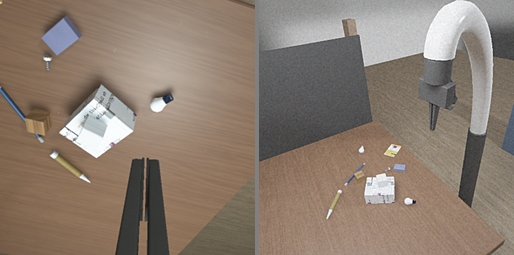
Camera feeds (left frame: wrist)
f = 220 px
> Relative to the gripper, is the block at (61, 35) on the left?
yes
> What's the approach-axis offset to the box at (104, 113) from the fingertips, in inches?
approx. 8.3 inches
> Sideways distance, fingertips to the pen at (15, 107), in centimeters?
left: 25.3 centimeters
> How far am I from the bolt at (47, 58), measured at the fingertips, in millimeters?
approx. 308 millimeters
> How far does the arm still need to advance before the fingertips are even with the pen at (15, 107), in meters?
approx. 0.265 meters
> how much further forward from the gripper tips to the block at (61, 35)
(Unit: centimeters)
approx. 25.2 centimeters
